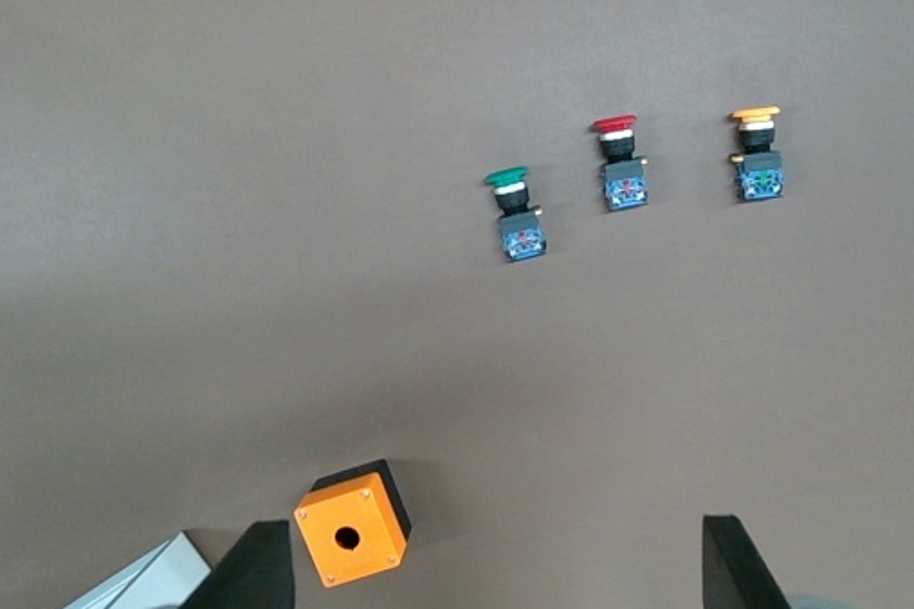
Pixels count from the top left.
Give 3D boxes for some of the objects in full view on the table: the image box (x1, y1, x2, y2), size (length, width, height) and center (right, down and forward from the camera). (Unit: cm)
small toy figure: [730, 106, 784, 202], [7.7, 3.8, 2.8], [25.5, -13.0, 57.5] cm
small toy figure: [591, 115, 647, 211], [7.8, 3.8, 2.7], [14.1, -12.2, 59.0] cm
small toy figure: [485, 166, 546, 261], [7.9, 3.7, 2.7], [5.3, -8.0, 61.0] cm

